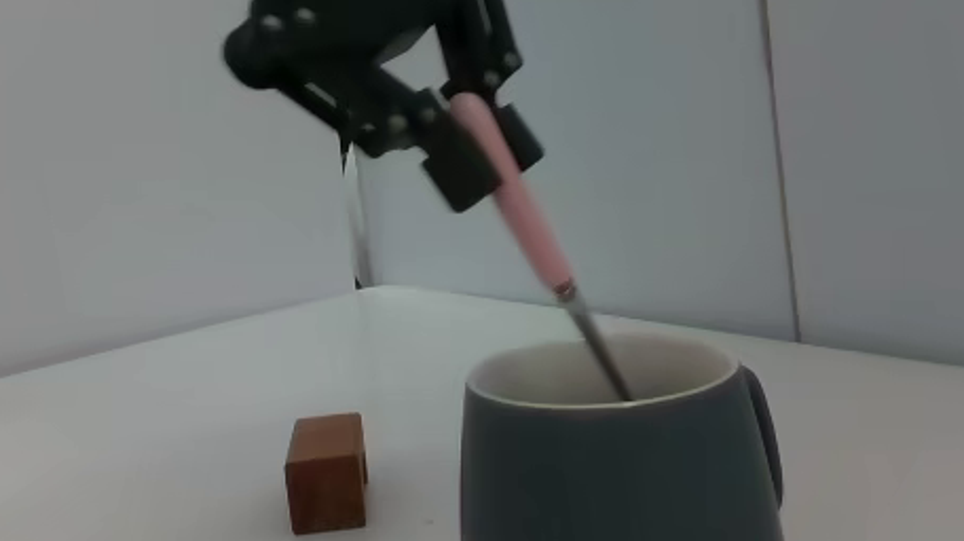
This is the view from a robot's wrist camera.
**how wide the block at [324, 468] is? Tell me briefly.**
From the image, the width of the block at [324, 468] is estimated at 32 mm.

